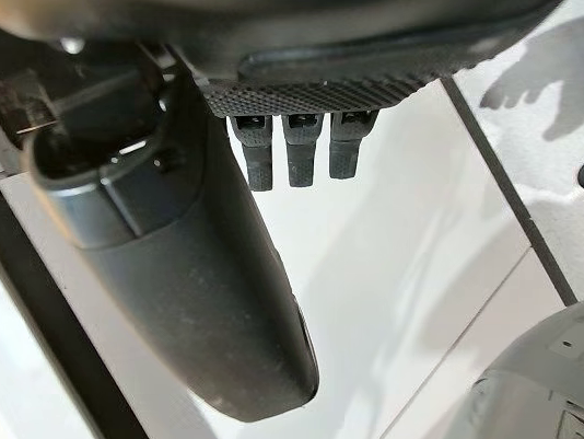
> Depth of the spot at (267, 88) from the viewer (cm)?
7.4 centimeters.
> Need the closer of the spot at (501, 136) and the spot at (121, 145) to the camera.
The spot at (121, 145).
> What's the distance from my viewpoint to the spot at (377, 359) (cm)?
42.2 centimeters.
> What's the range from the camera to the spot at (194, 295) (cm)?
6.3 centimeters.
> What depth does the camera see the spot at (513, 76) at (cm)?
70.0 centimeters.
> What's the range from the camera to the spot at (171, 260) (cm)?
5.8 centimeters.
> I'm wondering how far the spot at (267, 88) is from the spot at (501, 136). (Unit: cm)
81.6 centimeters.
